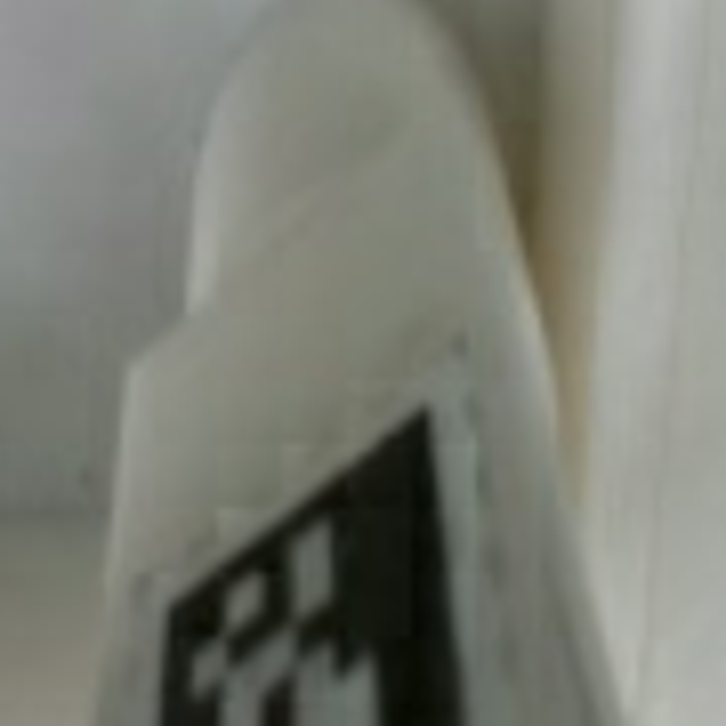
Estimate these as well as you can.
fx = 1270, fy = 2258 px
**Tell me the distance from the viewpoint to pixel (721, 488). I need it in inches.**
4.7 inches.

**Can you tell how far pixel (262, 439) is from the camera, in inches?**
3.8 inches.

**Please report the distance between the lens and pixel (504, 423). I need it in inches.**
3.5 inches.

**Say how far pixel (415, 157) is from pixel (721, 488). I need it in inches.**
1.3 inches.

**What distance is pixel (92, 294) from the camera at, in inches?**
5.4 inches.

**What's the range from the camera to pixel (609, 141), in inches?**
4.3 inches.

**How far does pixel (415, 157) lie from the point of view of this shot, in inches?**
4.4 inches.

